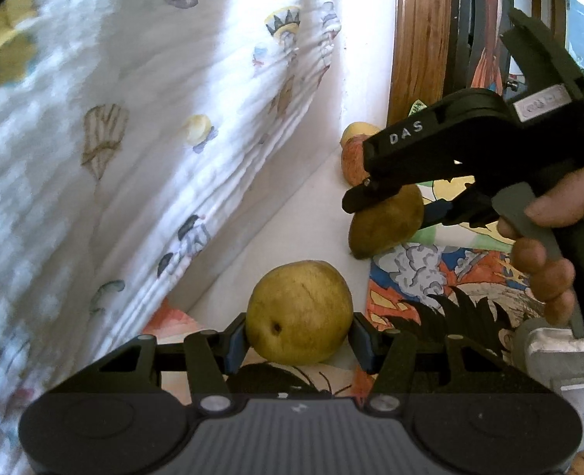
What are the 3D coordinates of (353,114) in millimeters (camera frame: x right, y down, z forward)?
(91, -186, 399)

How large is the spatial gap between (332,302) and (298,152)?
0.672 ft

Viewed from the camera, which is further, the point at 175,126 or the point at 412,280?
the point at 412,280

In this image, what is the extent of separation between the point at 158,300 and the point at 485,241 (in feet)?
0.943

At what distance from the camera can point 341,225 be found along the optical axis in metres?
0.264

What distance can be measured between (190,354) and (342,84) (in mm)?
400

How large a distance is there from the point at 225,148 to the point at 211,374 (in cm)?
10.7

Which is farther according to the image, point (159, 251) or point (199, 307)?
point (199, 307)

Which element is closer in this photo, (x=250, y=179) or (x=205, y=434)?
(x=205, y=434)

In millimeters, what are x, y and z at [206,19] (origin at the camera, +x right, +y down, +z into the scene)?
(-41, -104, 105)

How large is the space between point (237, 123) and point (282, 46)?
55 millimetres

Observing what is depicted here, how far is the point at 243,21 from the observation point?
0.118 meters

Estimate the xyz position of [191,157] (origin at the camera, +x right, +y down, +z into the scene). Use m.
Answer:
(-0.047, -0.038, 0.126)

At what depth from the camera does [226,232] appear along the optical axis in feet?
0.678

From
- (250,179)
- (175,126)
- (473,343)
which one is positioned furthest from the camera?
(250,179)

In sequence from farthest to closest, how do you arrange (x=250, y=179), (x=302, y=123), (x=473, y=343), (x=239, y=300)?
(x=302, y=123)
(x=239, y=300)
(x=250, y=179)
(x=473, y=343)

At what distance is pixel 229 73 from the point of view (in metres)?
0.125

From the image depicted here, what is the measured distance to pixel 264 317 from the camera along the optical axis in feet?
0.397

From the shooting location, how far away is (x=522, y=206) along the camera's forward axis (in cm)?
11.7

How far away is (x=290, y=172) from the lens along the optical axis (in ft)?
0.936

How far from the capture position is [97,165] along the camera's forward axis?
0.252 ft

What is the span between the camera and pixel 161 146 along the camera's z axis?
10.9 cm

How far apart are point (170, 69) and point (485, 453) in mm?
157
